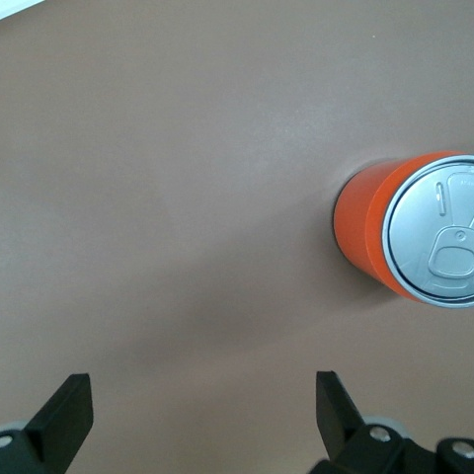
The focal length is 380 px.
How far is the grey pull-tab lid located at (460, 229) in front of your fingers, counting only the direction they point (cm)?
Moving straight along its axis, the tool tip reaches the level of the grey pull-tab lid located at (460, 229) after 24.5 cm.
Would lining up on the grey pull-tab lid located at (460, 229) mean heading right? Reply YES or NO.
YES.
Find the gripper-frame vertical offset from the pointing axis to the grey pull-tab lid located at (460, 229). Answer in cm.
The up/down move of the end effector in its own frame that lines it up with the grey pull-tab lid located at (460, 229) is 4.1 cm up.
